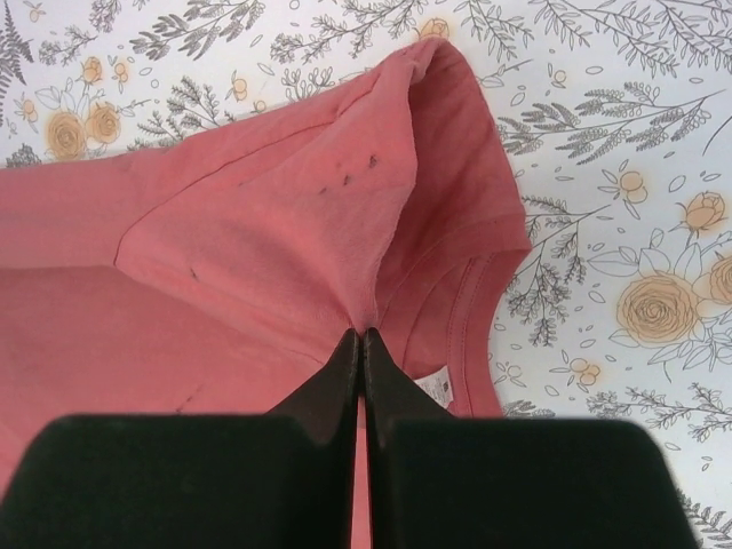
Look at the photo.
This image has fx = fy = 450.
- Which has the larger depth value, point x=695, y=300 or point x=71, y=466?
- point x=695, y=300
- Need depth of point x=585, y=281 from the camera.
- 25.3 centimeters
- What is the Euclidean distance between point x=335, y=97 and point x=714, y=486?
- 31.1 centimeters
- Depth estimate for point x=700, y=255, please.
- 23.3 centimeters
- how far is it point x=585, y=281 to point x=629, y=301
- 2.6 centimeters
